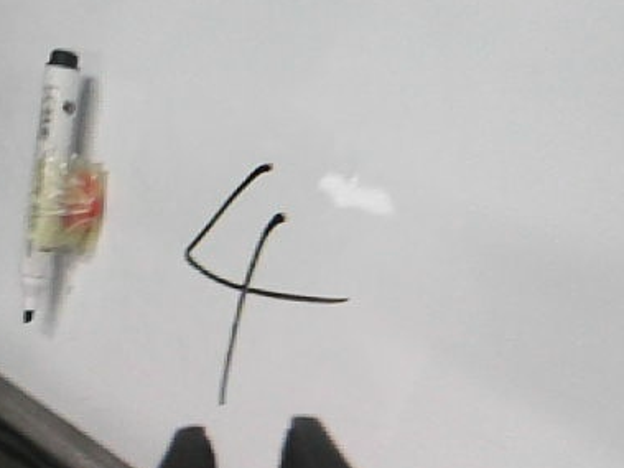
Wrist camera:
Estimate the distance between the camera and the surface at [25, 14]. Use m. 0.425 metres
The surface at [270, 107] closer than 0.49 metres to the lens? Return a boolean. true
How far would I have to move to get from the surface at [190, 147] to the surface at [25, 14] in a straight line (m)? 0.144 metres
What depth does the camera see the surface at [176, 264] at (m)? 0.358 metres
In terms of depth, which comes first from the camera: the surface at [190, 147] or the surface at [488, 229]? the surface at [488, 229]
